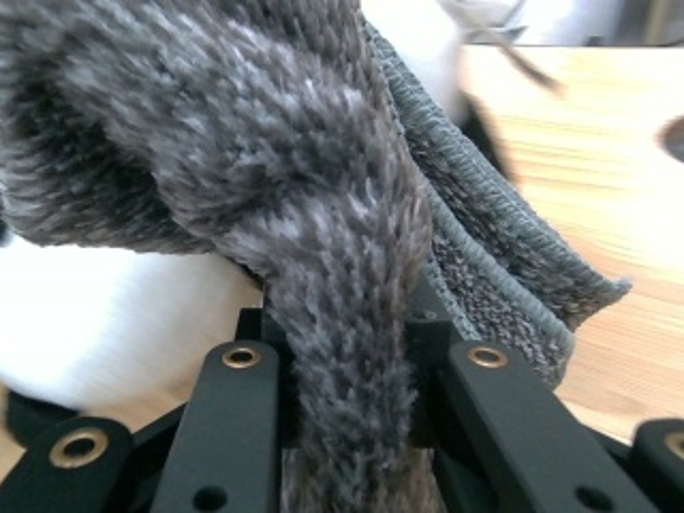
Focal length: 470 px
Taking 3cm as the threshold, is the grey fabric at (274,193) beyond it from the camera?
yes
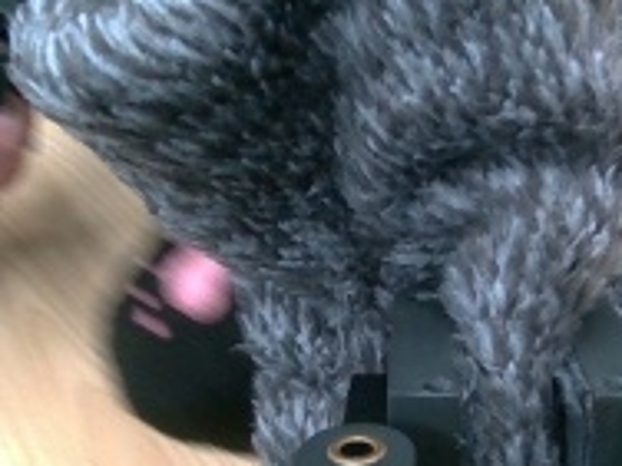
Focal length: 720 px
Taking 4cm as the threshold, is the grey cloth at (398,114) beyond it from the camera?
yes
